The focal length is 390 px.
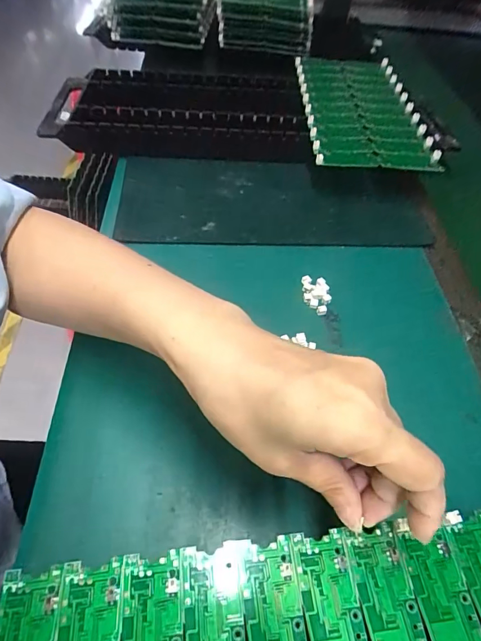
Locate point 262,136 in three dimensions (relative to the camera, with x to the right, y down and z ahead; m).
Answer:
(0.024, -0.200, 0.427)

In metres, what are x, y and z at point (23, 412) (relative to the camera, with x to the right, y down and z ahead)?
(-0.560, 0.236, 1.014)

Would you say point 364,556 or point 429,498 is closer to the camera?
point 429,498

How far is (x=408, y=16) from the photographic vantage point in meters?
0.832

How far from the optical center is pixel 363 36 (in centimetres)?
84.9

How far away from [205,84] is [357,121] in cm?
19.0

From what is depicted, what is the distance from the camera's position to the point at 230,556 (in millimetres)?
183

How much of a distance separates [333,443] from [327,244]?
259 millimetres

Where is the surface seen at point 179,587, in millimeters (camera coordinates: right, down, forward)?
(-27, 118, 175)

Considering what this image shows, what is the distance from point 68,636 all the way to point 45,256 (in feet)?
0.621

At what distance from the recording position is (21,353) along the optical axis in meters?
0.999

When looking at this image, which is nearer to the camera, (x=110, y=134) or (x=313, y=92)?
(x=110, y=134)

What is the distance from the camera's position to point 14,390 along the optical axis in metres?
1.005

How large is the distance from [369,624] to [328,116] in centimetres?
46.3

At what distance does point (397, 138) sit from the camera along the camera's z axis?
0.434 meters

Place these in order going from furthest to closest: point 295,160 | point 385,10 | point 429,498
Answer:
1. point 385,10
2. point 295,160
3. point 429,498

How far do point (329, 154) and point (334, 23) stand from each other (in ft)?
2.061

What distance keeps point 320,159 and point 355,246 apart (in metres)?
0.096

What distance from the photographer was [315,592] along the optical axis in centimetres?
17.7

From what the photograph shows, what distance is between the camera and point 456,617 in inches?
6.88

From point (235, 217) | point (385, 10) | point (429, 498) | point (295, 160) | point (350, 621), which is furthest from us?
point (385, 10)

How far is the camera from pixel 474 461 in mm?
260

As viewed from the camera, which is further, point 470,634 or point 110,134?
point 110,134
